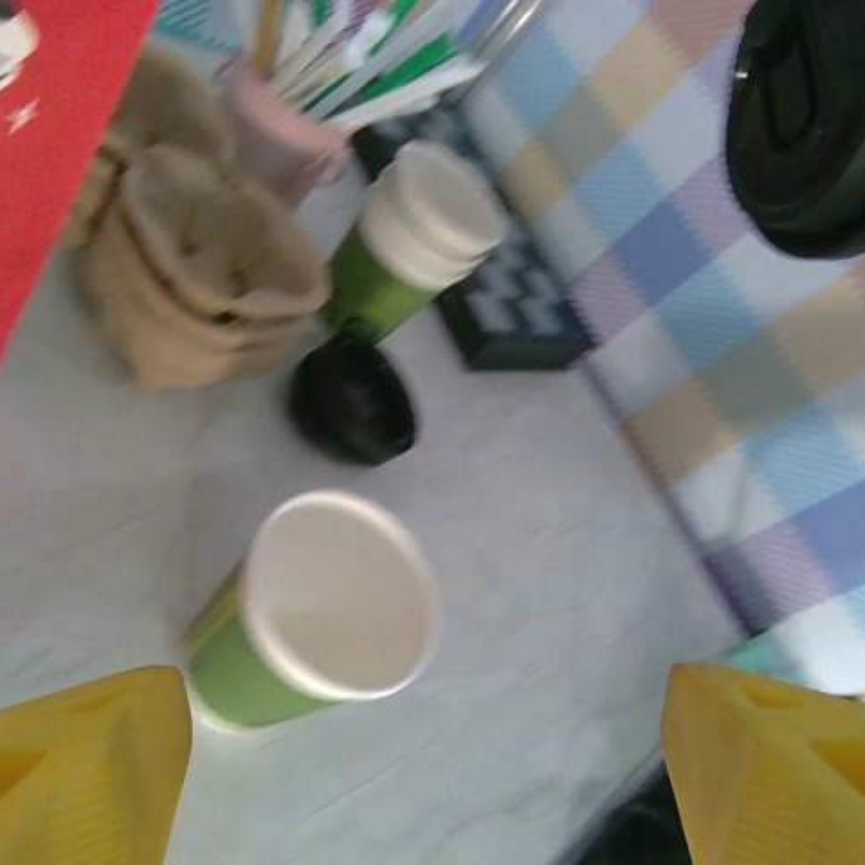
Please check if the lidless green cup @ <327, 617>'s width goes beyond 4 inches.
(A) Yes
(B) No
B

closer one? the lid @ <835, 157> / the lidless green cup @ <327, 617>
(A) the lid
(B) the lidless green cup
A

